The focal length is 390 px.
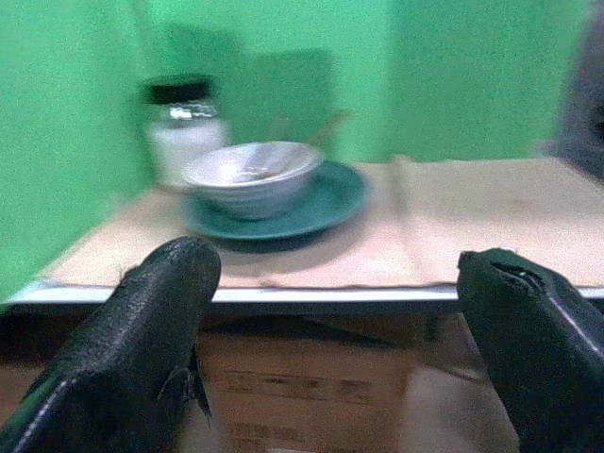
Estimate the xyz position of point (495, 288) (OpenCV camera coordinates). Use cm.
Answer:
(4.0, 1.3, 8.1)

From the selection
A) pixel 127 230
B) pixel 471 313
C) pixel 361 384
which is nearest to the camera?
pixel 471 313

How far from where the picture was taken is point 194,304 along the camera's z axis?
0.09 metres

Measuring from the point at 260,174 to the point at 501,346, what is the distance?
45.4 cm

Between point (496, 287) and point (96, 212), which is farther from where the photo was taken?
point (96, 212)

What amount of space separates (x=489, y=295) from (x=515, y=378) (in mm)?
17

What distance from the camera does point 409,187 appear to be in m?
0.54

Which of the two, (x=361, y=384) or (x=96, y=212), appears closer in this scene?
(x=96, y=212)

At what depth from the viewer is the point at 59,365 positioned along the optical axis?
5.6cm

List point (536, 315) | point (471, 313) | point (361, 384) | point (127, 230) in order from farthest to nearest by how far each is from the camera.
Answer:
point (361, 384)
point (127, 230)
point (471, 313)
point (536, 315)

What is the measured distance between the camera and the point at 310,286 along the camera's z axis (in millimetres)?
366

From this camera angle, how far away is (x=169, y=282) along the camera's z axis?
0.245 ft

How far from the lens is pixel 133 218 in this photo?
507 millimetres

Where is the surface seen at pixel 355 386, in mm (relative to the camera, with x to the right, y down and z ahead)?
(80, 247, 597)

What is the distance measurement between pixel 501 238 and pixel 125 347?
0.43m

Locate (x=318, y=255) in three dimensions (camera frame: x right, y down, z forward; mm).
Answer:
(16, 31, 408)

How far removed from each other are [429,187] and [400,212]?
0.300ft

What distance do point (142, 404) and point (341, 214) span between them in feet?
1.21

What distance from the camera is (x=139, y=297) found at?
6.9 centimetres

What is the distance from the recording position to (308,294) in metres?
0.36

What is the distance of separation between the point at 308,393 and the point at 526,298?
60.3cm

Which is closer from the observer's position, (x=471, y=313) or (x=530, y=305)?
(x=530, y=305)

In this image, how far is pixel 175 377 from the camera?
75mm
